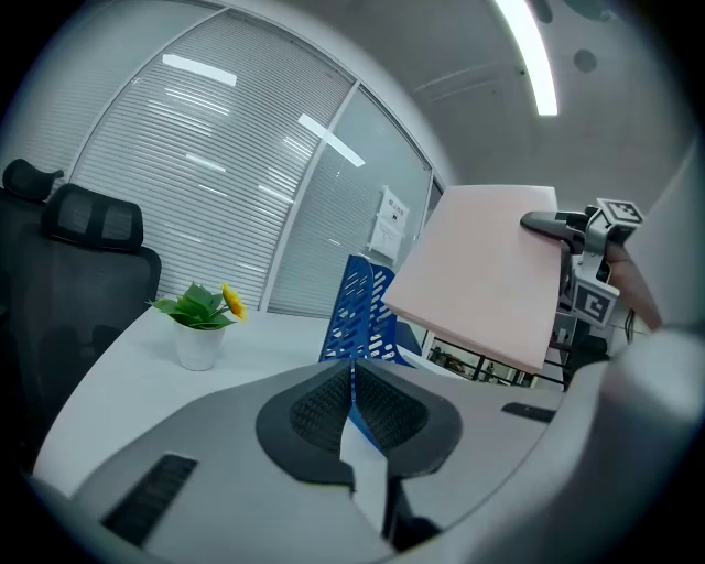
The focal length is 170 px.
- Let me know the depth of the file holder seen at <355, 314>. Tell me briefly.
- Roughly 31.5 centimetres from the viewpoint.
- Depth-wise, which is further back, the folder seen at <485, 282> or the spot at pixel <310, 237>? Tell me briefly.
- The spot at pixel <310, 237>, by depth.
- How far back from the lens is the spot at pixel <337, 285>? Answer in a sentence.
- The camera is 97.2 centimetres from the spot at pixel <337, 285>.
